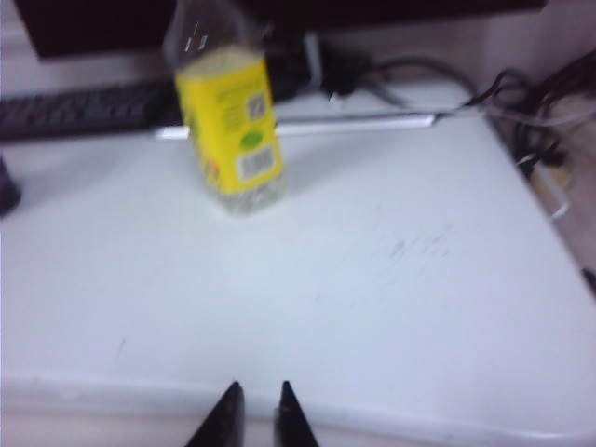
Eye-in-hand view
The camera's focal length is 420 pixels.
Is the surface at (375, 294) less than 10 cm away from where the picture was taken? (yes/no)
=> No.
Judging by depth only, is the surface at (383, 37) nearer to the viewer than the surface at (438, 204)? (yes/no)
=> No.
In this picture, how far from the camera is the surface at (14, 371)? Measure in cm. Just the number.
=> 23.0
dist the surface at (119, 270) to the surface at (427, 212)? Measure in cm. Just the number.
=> 21.8
